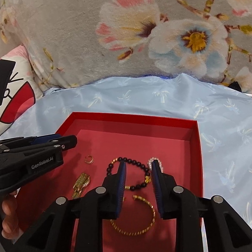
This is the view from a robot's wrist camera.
(1) Distance of the red tray at column 131, row 118 from camera < 0.1m?
(a) Yes
(b) No
Solution: b
(2) Which is closer to the camera if you compare the gold tassel earring at column 81, row 184 and the spot at pixel column 160, row 68?
(a) the gold tassel earring at column 81, row 184
(b) the spot at pixel column 160, row 68
Solution: a
(3) Compute the depth of the spot at pixel column 207, row 81 in camera coordinates.
(a) 0.737m
(b) 0.491m
(c) 0.327m
Solution: c
(4) Depth difference? the spot at pixel column 62, row 68 vs. the spot at pixel column 97, row 148.
(a) 0.179m
(b) 0.114m
Solution: a
(5) Find the depth of the spot at pixel column 197, row 148.
(a) 0.074m
(b) 0.016m
(c) 0.160m
(d) 0.034m
Solution: c
